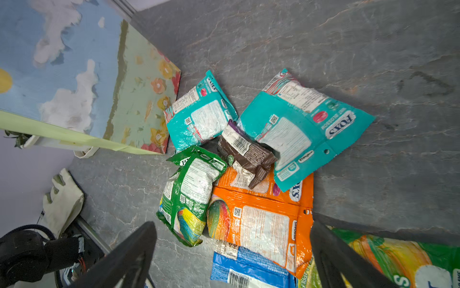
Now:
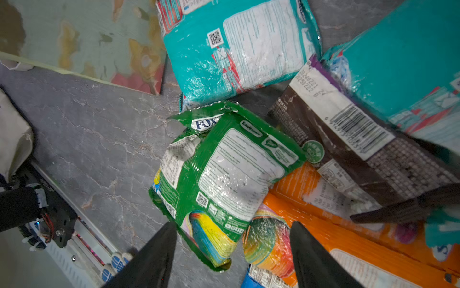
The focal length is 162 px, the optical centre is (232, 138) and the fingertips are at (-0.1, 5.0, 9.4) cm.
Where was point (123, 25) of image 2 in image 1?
[148, 122]
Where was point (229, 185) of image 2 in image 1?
[194, 184]
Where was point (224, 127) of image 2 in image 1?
[192, 158]
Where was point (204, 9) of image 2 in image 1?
[183, 110]
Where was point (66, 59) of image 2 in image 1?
[124, 139]
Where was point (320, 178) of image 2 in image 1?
[237, 173]
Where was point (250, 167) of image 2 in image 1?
[202, 172]
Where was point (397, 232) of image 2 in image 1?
[273, 190]
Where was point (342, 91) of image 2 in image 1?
[238, 132]
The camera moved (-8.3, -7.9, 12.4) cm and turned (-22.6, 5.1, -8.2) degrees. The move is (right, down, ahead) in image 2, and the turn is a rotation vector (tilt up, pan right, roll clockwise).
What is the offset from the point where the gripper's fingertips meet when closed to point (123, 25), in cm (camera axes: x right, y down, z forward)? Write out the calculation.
Match in image 1: (148, 122)
Lens distortion: small
Without the rotation = (148, 122) rotated by (22.6, -5.1, 8.2) degrees = (123, 31)
Shift in y = 31 − 25 = 6 px, too small to triangulate
Depth ≈ 14.2 cm
Right of the camera ≈ -9.6 cm
Down from the camera ≈ -9.3 cm
From the fingertips = (right, down, depth) − fingertips = (-9.6, -9.3, 14.2) − (-0.1, 5.0, 9.4) = (-9.5, -14.3, 4.8) cm
Between the fingers? no
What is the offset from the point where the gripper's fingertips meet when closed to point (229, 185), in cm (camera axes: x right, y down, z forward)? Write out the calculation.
Match in image 1: (194, 184)
Lens distortion: small
Without the rotation = (194, 184) rotated by (22.6, -5.1, 8.2) degrees = (178, 112)
Shift in y = 112 − 185 = -73 px
Pixels from centre = 112 − 138 = -26 px
Depth = (focal length × move down − pixels from centre × move ahead) / shift = (162 × (-7.9) − (-26) × 12.4) / (-73) = (-1279.8 − (-322.4)) / (-73) = -957.4 / (-73) = 13.1 cm
Right of the camera ≈ -0.2 cm
Down from the camera ≈ 3.5 cm
From the fingertips = (right, down, depth) − fingertips = (-0.2, 3.5, 13.1) − (-0.1, 5.0, 9.4) = (-0.1, -1.5, 3.7) cm
Between the fingers? no
